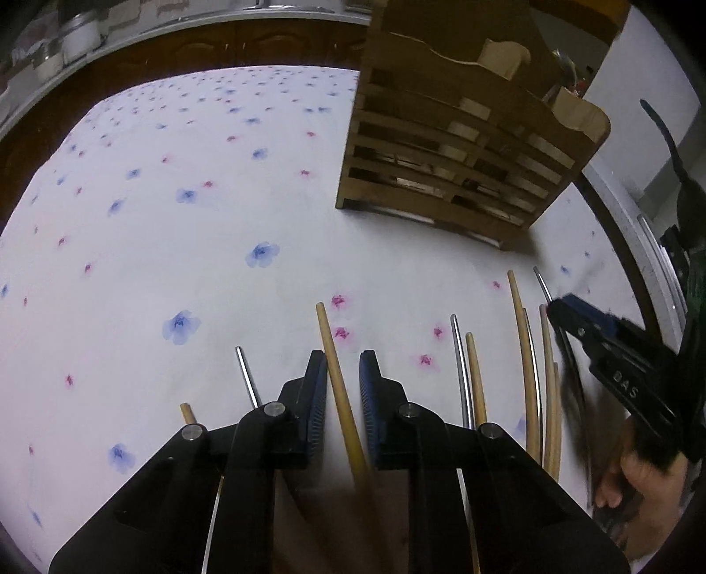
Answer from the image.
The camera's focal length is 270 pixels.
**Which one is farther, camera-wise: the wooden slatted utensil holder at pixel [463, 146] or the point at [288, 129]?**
The point at [288, 129]

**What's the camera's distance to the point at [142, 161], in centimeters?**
About 17.0 centimeters

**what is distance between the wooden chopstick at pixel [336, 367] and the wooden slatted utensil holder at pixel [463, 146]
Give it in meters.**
About 0.132 meters

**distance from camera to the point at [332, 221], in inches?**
About 6.6 inches

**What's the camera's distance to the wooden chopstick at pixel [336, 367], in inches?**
About 5.0 inches

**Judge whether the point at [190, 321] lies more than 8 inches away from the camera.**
No

